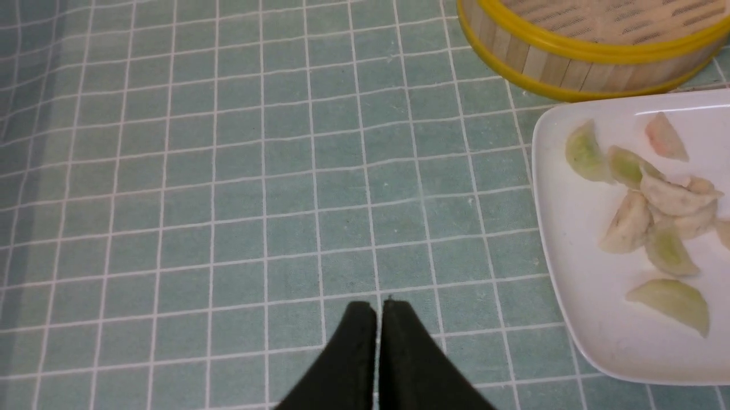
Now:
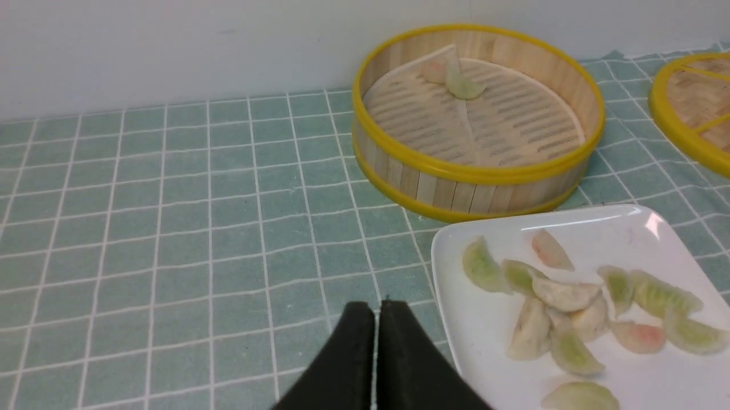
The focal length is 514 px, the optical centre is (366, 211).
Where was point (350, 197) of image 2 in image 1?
[450, 68]
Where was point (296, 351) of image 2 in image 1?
[391, 227]
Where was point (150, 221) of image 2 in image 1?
[254, 90]
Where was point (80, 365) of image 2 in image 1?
[208, 227]
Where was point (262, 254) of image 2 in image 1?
[360, 130]
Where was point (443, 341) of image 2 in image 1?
[534, 229]
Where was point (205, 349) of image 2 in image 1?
[311, 220]
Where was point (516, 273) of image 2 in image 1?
[622, 163]
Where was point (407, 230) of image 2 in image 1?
[509, 107]
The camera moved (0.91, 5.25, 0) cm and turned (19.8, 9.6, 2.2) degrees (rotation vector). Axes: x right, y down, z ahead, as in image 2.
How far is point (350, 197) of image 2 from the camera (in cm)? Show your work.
Match in image 1: (450, 68)
Lens distortion: small
Without the rotation = (450, 68) rotated by (-19.8, -9.6, -2.2) degrees = (359, 249)
Disparity in y = 249 - 197 = 52 px
Pixels from centre = 249 - 211 = 38 px
Depth = (focal length * move down - pixels from centre * move ahead) / disparity = (514 * 5.25 - 38 * 0) / 52 = (2698.5 - 0) / 52 = 2698.5 / 52 = 51.9 cm
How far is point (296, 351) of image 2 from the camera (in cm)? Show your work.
Match in image 1: (391, 227)
Lens distortion: small
Without the rotation = (391, 227) rotated by (-19.8, -9.6, -2.2) degrees = (307, 416)
Disparity in y = 416 - 351 = 65 px
Pixels from centre = 416 - 211 = 205 px
Depth = (focal length * move down - pixels from centre * move ahead) / disparity = (514 * 5.25 - 205 * 0) / 65 = (2698.5 - 0) / 65 = 2698.5 / 65 = 41.5 cm
